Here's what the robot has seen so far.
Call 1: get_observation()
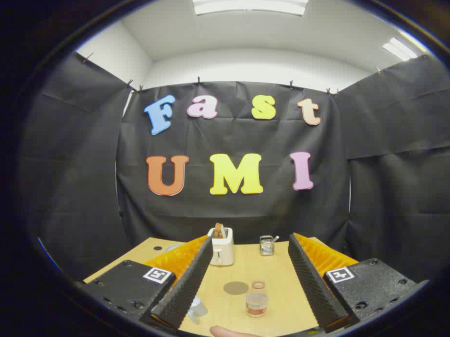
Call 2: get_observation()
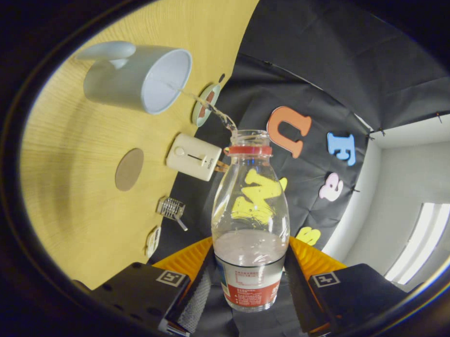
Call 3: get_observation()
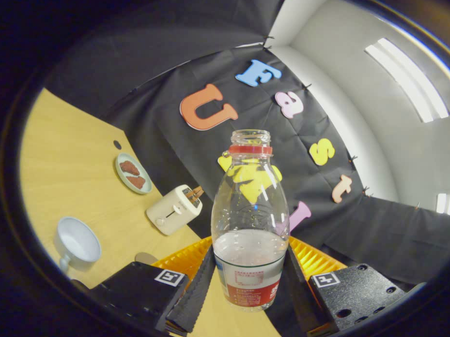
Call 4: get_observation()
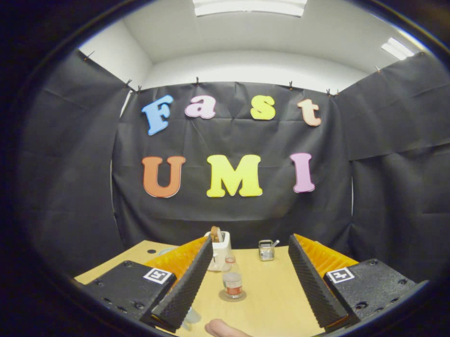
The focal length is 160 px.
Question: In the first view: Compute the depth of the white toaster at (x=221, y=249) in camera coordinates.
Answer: 0.606m

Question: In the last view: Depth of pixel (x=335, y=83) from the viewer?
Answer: 1.105m

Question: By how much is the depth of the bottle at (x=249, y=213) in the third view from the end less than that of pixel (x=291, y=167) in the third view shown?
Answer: 0.868m

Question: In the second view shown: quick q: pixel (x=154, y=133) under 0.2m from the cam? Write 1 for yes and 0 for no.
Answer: 0

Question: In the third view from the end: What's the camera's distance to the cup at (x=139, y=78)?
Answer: 0.076m

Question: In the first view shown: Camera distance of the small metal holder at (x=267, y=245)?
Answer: 0.704m

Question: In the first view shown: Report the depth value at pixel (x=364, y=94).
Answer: 0.716m

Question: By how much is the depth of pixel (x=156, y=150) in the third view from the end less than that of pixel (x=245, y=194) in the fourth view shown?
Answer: 0.557m

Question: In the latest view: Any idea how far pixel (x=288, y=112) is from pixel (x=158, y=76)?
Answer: 1.372m

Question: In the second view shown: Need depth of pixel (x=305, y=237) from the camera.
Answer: 1.045m

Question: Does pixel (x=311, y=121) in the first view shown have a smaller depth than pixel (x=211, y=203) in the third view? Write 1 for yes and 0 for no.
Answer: 0

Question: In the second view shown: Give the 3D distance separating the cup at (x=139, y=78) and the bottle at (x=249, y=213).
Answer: 0.126m

